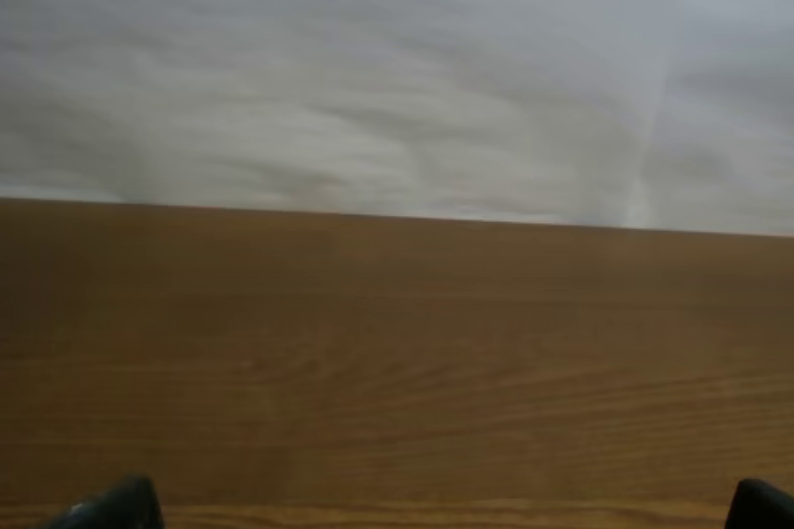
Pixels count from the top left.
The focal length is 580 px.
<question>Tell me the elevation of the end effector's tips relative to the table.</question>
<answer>roughly 177 mm</answer>
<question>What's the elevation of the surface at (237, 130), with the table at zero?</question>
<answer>roughly 83 mm</answer>
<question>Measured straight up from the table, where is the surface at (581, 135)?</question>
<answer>roughly 100 mm</answer>
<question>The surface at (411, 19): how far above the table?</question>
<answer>roughly 197 mm</answer>
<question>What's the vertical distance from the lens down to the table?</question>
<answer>roughly 258 mm</answer>
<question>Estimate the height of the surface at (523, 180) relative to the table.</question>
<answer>roughly 48 mm</answer>
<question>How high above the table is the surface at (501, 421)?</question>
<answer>roughly 0 mm</answer>
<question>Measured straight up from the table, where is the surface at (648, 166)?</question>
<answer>roughly 72 mm</answer>
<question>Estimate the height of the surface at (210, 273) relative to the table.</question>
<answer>roughly 0 mm</answer>
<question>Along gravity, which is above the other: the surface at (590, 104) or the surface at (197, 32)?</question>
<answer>the surface at (197, 32)</answer>
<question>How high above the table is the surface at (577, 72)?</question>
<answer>roughly 162 mm</answer>
